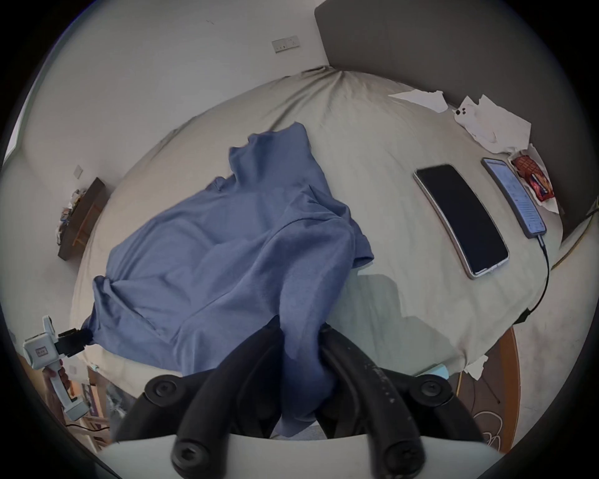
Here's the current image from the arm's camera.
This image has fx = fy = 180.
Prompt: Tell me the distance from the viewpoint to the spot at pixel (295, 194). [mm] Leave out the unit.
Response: 215

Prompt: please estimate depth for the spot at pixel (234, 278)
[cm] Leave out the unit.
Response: 17.4

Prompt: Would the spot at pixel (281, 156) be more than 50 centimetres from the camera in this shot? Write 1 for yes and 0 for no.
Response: 0

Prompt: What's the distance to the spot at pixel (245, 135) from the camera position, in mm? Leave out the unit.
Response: 394

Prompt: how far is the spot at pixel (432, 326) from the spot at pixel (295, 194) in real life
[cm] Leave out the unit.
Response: 20.7

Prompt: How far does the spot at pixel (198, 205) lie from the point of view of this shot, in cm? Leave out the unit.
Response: 26.3

